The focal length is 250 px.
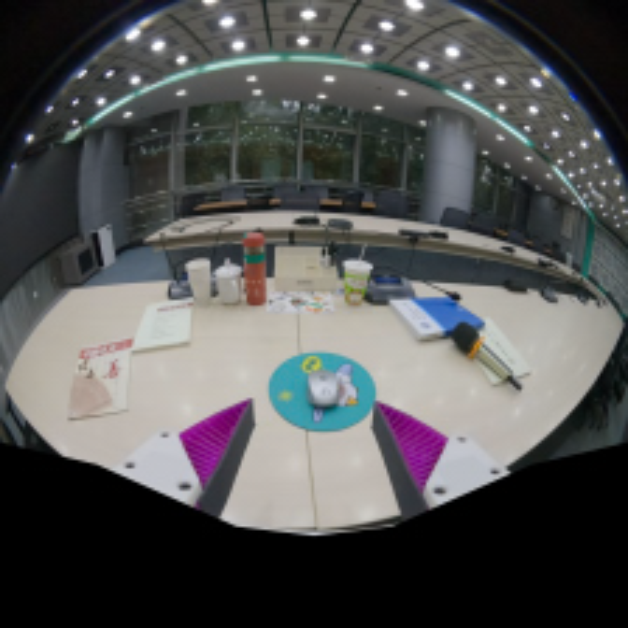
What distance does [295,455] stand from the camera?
355 millimetres

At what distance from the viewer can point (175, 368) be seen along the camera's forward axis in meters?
0.498

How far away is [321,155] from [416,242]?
3993 millimetres

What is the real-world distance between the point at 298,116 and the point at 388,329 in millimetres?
5425

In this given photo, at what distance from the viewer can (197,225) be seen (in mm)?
1928

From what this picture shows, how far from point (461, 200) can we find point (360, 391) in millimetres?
4291

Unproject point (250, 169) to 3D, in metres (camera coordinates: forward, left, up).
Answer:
(4.480, 1.359, 3.075)

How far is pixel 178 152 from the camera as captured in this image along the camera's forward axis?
3.764m

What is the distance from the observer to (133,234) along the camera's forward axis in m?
4.280

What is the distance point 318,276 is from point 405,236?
1.378 m

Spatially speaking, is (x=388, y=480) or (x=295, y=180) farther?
(x=295, y=180)

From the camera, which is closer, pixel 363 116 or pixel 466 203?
pixel 466 203

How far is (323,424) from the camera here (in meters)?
0.412

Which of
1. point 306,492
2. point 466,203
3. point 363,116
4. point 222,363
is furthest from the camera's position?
point 363,116

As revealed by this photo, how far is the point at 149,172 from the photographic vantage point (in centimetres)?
372.5

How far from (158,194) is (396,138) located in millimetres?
5559

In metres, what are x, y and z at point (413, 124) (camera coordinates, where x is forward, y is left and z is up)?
(4.069, -2.325, 4.423)

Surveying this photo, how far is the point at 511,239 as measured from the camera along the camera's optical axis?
9.448ft

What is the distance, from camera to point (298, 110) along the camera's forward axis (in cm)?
390.3

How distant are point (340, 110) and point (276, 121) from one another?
145.5 centimetres

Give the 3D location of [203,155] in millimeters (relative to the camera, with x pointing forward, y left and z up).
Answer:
(4062, 2400, 3404)

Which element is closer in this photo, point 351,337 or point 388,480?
point 388,480

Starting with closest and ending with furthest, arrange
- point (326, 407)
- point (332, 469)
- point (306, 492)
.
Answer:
point (306, 492), point (332, 469), point (326, 407)
